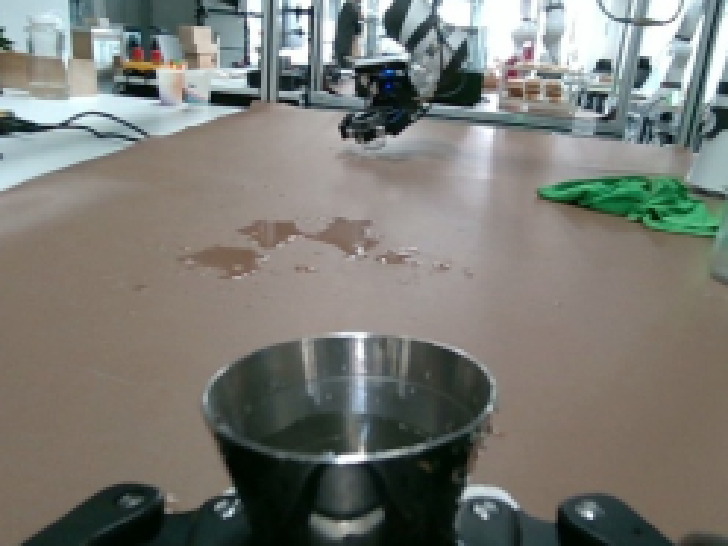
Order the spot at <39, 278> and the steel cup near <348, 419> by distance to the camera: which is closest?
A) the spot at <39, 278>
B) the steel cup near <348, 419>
B
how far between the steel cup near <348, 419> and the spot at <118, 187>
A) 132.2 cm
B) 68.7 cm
B
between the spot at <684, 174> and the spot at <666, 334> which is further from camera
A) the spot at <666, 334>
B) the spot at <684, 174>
B
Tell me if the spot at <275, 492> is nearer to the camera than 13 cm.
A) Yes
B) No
A
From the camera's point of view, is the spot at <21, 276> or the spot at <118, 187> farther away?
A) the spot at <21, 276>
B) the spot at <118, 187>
B
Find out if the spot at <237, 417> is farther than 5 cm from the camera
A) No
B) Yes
B
